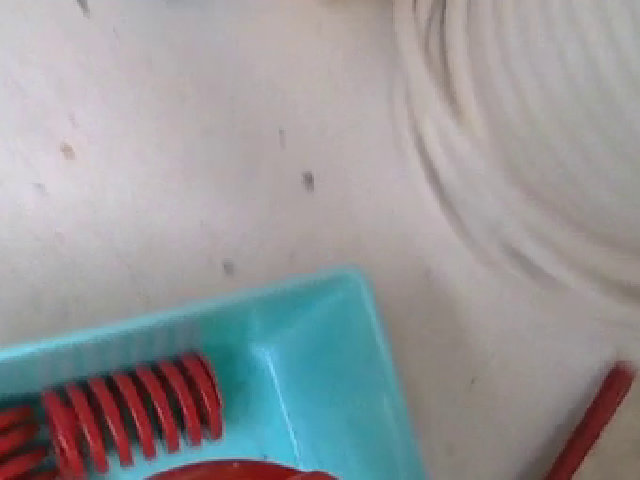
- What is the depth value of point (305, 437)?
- That's 0.245 meters.
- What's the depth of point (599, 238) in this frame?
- Estimated at 0.275 meters.
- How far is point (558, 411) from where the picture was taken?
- It's roughly 0.300 meters from the lens.
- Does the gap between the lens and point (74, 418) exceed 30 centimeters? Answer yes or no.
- no
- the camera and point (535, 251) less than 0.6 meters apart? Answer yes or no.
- yes
